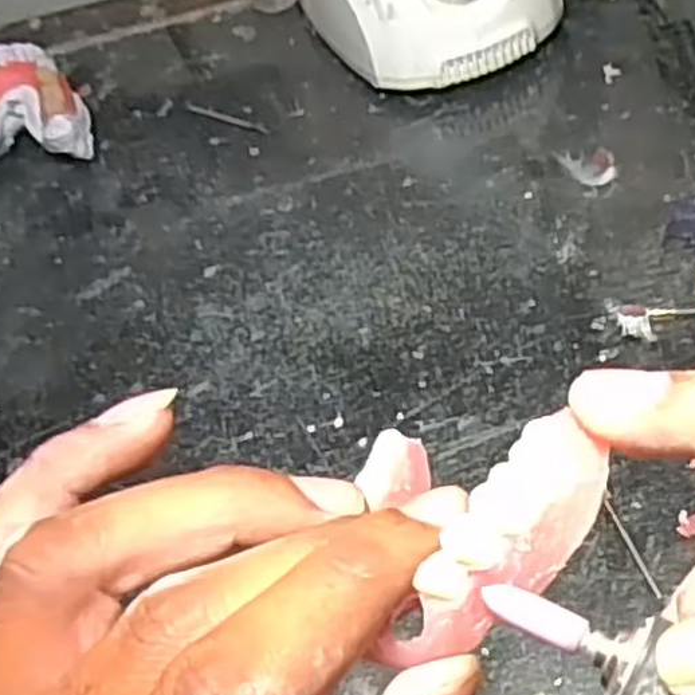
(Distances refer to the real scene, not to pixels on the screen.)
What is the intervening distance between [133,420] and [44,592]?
0.039m

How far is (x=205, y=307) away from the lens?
0.398 m

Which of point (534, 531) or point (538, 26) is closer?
point (534, 531)

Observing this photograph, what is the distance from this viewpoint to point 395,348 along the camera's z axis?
1.185ft

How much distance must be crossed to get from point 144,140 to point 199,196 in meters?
0.054

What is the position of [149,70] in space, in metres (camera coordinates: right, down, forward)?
(-0.093, -0.135, 0.513)

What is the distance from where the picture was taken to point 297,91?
477 mm

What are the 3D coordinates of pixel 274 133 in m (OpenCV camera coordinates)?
(-0.029, -0.096, 0.458)

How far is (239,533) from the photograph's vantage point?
0.515 feet

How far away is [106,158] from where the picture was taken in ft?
1.554

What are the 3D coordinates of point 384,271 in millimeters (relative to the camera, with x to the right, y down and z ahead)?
(18, -30, 389)

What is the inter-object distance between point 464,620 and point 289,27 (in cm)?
43.0

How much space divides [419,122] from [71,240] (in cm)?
16.4

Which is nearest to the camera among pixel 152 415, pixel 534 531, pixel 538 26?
pixel 534 531

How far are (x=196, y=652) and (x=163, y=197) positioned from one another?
1.122 feet

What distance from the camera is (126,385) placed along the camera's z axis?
381mm

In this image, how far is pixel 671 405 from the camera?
13.2cm

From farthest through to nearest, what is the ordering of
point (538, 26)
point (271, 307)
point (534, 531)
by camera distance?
point (538, 26), point (271, 307), point (534, 531)

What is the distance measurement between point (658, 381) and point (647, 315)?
0.204 metres

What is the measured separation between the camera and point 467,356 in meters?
0.350

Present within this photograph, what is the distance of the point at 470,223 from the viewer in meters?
0.394

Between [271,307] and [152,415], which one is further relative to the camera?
[271,307]

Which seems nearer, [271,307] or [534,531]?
[534,531]
